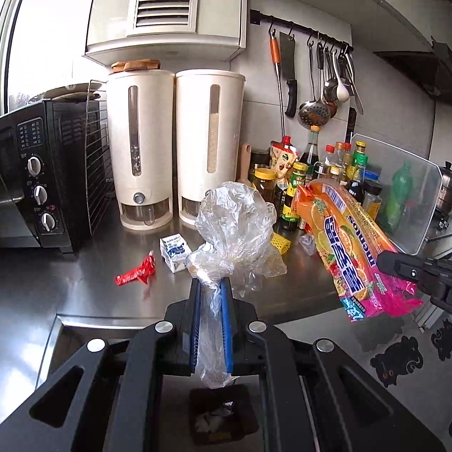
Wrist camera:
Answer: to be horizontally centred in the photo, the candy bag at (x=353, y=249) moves left.
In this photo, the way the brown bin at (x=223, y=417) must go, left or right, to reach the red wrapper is left.
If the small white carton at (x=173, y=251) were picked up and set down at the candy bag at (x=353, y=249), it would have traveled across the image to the right.
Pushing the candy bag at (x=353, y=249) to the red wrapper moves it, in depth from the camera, farther
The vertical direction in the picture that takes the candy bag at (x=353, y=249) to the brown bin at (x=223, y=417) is down.
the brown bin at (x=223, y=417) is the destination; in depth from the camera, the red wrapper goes farther
